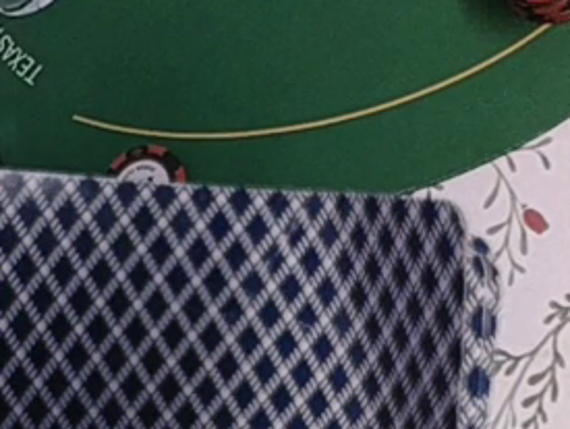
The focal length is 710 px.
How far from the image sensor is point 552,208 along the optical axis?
9.52 inches

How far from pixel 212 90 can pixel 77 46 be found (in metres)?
0.081

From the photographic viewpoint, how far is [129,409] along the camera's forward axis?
0.223ft

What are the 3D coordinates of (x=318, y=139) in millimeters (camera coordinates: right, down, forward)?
(13, -29, 274)

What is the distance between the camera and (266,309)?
7.1 cm

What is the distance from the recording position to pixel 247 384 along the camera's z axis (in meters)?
0.070

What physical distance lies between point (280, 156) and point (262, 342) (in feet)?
0.683

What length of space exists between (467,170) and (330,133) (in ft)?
0.179

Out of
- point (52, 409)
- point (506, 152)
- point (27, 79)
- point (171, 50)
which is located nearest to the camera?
point (52, 409)

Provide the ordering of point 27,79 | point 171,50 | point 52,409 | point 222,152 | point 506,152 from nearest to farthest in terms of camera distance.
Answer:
point 52,409, point 506,152, point 222,152, point 171,50, point 27,79

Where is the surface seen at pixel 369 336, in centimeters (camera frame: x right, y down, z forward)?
(0.9, 1.2, 7.1)

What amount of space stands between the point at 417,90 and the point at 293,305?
21.2 cm

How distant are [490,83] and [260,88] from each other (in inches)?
3.65

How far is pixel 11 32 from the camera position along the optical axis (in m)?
0.346

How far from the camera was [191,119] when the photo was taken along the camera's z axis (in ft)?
0.962

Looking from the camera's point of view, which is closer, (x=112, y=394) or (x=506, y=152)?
(x=112, y=394)

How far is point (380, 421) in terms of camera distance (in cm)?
7.0

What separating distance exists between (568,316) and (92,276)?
0.199m

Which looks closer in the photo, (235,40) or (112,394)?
(112,394)

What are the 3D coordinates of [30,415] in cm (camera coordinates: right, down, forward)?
(-2.6, 2.1, 6.7)

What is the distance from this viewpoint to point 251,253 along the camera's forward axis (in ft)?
0.235

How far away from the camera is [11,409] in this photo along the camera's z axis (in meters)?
0.067
